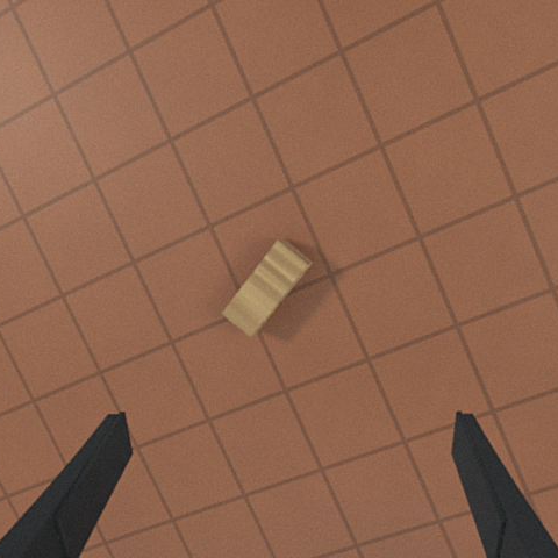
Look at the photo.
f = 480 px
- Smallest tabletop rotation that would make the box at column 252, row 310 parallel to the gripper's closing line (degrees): 51 degrees
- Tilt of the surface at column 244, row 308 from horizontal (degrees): 0 degrees
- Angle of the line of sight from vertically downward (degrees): 16 degrees
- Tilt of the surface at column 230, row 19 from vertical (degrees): 90 degrees
